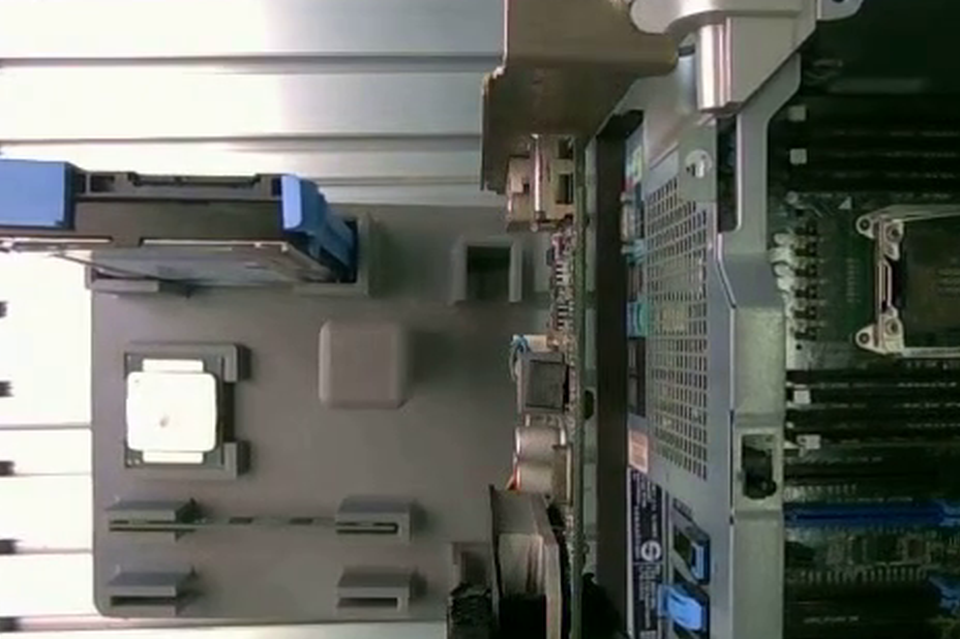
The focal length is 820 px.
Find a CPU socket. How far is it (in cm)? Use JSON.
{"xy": [954, 267], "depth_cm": 40.0}
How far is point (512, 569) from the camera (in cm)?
14.4
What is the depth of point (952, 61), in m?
0.348
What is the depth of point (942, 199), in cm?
39.9
